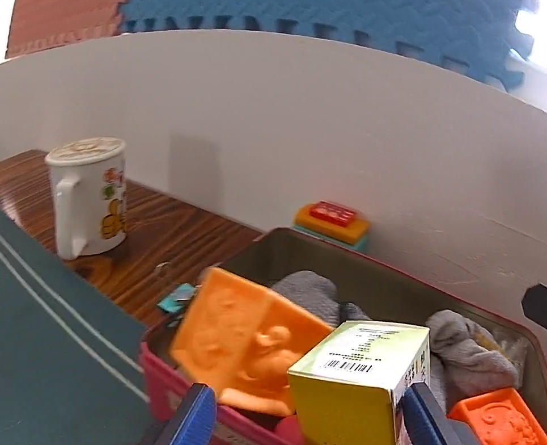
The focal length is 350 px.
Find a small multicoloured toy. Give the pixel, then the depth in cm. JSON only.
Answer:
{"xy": [333, 221], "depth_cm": 31.5}

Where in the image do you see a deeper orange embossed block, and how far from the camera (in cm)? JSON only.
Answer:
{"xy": [501, 422], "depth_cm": 14.0}

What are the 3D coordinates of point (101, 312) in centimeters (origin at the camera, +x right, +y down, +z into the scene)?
(-14.1, 6.6, 25.2)

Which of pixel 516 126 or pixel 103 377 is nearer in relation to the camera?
pixel 103 377

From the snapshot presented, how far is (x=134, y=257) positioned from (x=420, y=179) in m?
0.281

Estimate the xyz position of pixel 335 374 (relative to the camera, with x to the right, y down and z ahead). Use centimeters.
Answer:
(2.1, 5.1, 10.9)

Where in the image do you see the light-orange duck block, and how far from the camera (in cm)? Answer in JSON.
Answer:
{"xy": [246, 340], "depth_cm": 14.1}

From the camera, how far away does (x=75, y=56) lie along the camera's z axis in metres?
0.497

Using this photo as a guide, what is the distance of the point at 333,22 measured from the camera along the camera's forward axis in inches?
12.75

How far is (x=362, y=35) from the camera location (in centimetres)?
31.4

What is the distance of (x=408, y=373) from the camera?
0.106m

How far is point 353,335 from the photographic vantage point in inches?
5.34

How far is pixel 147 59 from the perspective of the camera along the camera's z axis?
417 mm

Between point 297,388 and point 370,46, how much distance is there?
32.4 centimetres

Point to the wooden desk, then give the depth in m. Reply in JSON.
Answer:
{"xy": [168, 237], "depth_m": 0.369}

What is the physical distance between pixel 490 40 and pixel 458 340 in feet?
0.897

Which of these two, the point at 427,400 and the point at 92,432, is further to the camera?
the point at 92,432

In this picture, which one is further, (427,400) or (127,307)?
(127,307)

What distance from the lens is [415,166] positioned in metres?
0.296

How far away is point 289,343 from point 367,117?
0.760 ft

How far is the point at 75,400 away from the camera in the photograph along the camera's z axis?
0.582 feet
